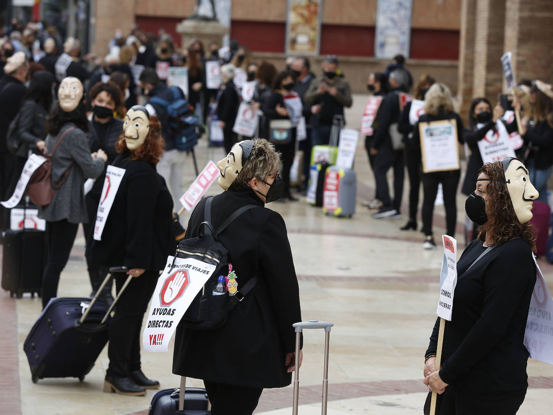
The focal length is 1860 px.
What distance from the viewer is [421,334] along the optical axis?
1691 cm

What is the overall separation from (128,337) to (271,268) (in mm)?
4085

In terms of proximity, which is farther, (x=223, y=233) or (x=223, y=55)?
(x=223, y=55)

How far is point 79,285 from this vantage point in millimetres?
19430

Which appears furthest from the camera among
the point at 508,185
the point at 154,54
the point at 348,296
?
the point at 154,54

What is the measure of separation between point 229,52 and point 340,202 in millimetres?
20918

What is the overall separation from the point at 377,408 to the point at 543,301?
4317 mm

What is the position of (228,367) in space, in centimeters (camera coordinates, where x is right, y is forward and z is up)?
(-22, 862, -74)

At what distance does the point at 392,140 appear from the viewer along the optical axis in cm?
2862

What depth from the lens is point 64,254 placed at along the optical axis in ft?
51.0

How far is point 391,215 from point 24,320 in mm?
13826

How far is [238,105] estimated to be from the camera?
33.2m

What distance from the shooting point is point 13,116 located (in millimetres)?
21724

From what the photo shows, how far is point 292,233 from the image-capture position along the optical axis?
26470 mm

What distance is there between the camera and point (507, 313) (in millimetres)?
8152

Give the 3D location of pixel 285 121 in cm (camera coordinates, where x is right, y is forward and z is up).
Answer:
(14, 2939, 137)

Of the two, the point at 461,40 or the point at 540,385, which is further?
the point at 461,40

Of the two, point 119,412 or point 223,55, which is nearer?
point 119,412

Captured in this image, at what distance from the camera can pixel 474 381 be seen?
8.29 meters

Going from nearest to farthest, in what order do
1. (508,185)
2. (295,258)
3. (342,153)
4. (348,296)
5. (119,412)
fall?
(508,185), (119,412), (348,296), (295,258), (342,153)

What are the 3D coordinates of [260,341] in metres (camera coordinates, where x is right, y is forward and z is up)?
(-0.07, 8.70, -0.63)

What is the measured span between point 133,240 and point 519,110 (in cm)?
1241

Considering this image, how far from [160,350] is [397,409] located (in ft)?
13.1
